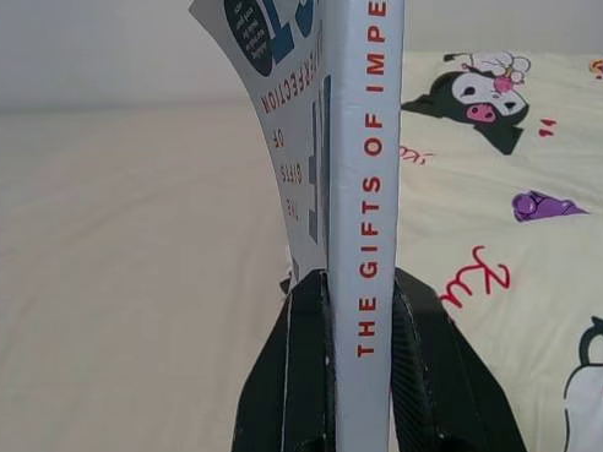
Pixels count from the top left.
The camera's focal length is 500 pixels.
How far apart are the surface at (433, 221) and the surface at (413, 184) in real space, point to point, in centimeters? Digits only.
8.0
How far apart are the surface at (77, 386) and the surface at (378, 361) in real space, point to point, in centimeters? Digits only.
50.3
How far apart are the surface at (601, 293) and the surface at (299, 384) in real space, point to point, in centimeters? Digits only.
43.0
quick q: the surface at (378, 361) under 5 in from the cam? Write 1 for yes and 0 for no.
1
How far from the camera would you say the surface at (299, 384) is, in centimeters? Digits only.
7.2
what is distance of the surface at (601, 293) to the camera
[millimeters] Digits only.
415
